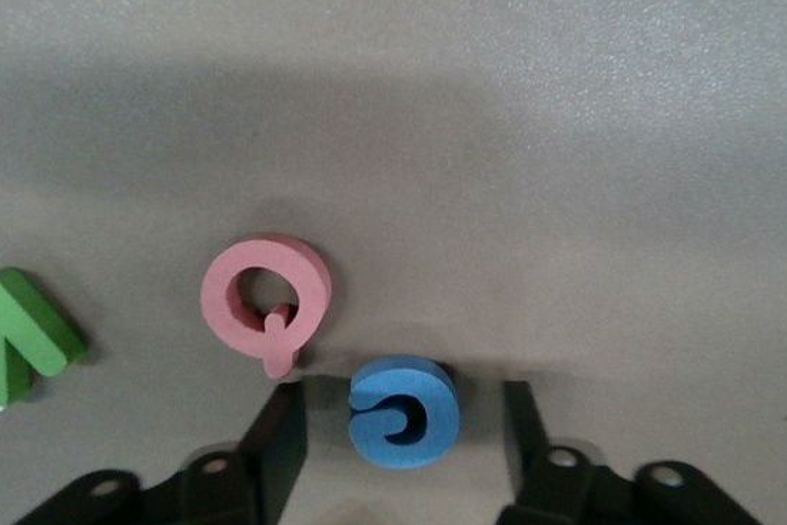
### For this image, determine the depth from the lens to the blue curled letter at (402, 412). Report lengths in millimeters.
151mm or so.

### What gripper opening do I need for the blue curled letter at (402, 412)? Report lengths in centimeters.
About 3.0cm across.

